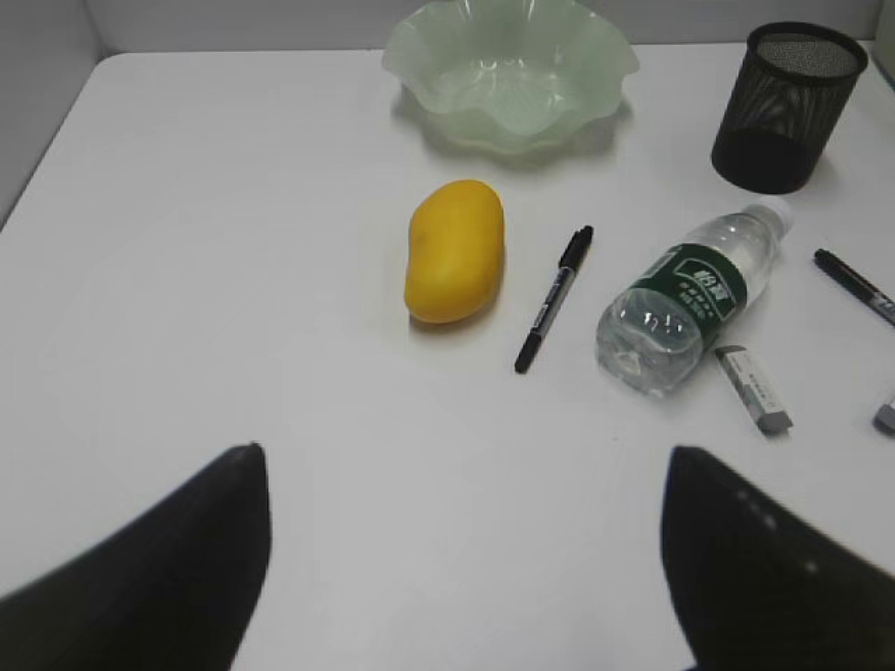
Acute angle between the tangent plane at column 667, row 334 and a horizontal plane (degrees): 39
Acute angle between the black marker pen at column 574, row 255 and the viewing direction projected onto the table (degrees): 25
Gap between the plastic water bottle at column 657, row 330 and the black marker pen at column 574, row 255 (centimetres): 3
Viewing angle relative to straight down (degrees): 39
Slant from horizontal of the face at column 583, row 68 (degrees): 57
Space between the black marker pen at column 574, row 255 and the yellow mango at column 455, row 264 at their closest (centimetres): 3
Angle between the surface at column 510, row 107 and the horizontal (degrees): 1
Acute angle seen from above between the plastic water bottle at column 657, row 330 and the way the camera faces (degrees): 48
